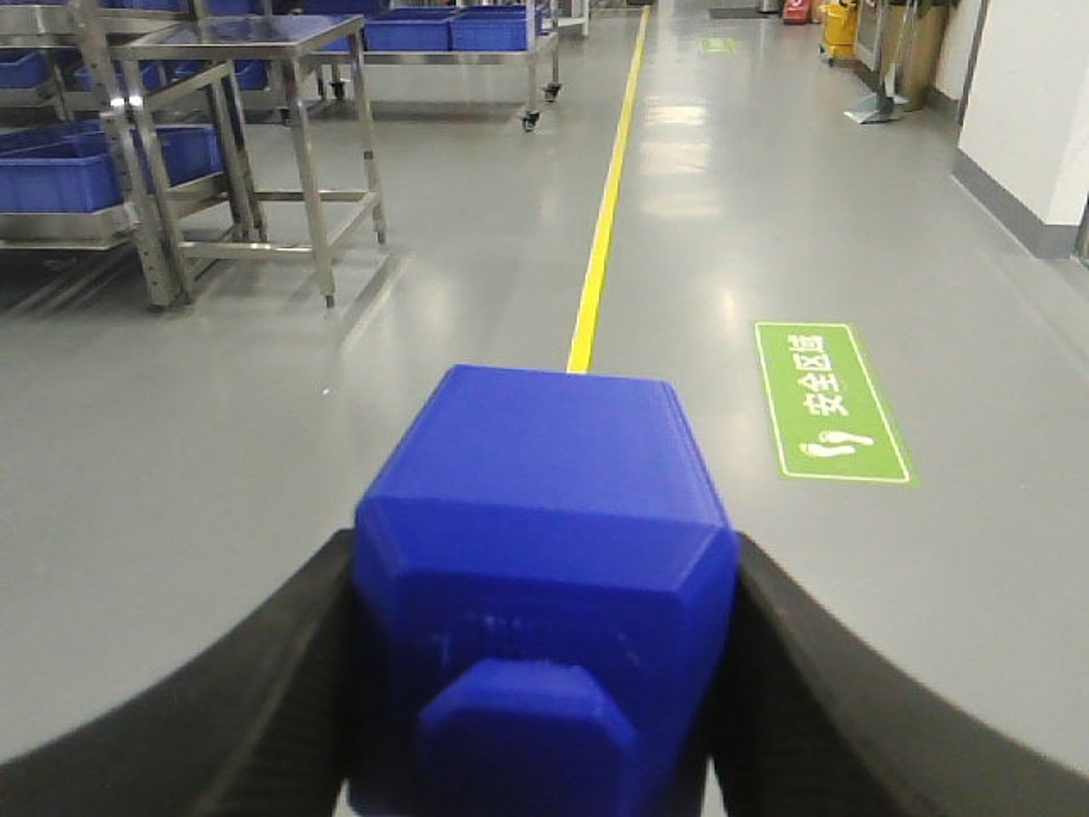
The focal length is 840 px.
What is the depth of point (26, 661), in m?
1.422
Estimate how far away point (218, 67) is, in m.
2.814
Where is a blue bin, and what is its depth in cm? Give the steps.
Location: (541, 523)
Edges: (355, 587), (731, 601)
Size in the image = √((731 − 355)² + (601 − 587)²) = 376 px
Actual size ≈ 4.3 cm
Distance from the camera = focal length × actual size ÷ size in the image = 840 × 4.3 ÷ 376 = 9.6 cm
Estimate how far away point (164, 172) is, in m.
2.508
